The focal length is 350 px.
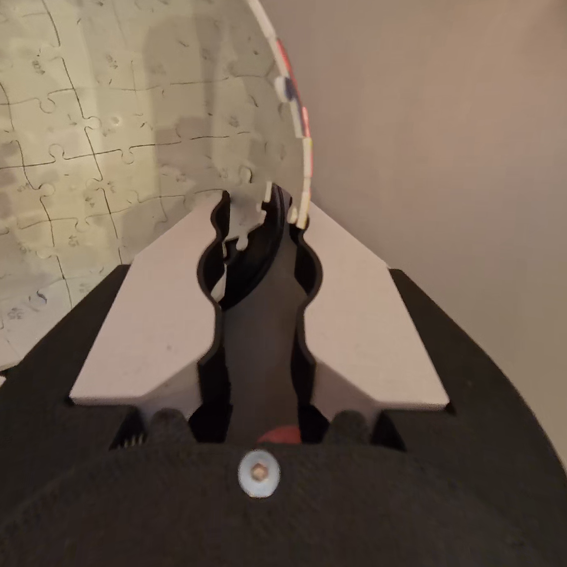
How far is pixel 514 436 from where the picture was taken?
66mm

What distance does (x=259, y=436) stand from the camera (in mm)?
149

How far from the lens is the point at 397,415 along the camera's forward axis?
0.220 ft

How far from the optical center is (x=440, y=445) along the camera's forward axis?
64 millimetres

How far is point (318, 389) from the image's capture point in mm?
76

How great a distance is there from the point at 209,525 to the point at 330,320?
45mm

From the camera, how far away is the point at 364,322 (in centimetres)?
8.2

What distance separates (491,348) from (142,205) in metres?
0.15

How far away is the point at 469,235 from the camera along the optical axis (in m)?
0.14

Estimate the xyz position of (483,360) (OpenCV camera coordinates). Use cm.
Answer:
(4.0, 1.4, 7.7)

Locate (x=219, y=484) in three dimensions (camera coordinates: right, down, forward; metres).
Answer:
(-0.009, 0.027, 0.053)

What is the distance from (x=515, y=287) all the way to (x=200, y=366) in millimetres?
118

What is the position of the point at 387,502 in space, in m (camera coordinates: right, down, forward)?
(0.014, 0.028, 0.053)

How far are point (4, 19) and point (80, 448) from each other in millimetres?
124

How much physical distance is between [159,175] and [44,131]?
45 millimetres

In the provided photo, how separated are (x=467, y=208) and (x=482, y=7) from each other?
9.0cm

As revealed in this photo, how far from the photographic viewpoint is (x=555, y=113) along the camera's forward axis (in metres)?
0.13

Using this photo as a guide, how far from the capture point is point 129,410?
6.4 cm
